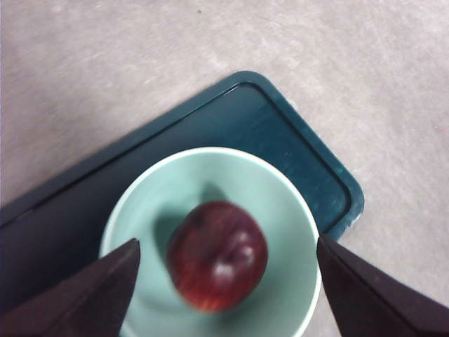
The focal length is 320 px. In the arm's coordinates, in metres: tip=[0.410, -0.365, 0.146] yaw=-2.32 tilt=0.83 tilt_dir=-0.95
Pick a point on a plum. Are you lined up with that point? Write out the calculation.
Plum: pixel (217, 255)
Where the gripper would land if lowered straight down: (211, 268)
Offset right in the image ≈ 0.002 m
Offset up in the image ≈ 0.006 m
Image right, in the arm's axes = (cos(yaw), sin(yaw)) = (cos(-2.32), sin(-2.32)) = (-0.681, -0.732)
Image up, in the arm's axes = (-sin(yaw), cos(yaw)) = (0.732, -0.681)
Move = offset right * image right + offset up * image up = 0.002 * (-0.681, -0.732) + 0.006 * (0.732, -0.681) = (0.003, -0.006) m
Target = tip + move = (0.410, -0.365) + (0.003, -0.006) = (0.413, -0.371) m
Length of the move = sqrt(0.003^2 + (-0.006)^2) = 0.007 m
Lined up (within 0.02 m)? 0.007 < 0.02, so yes
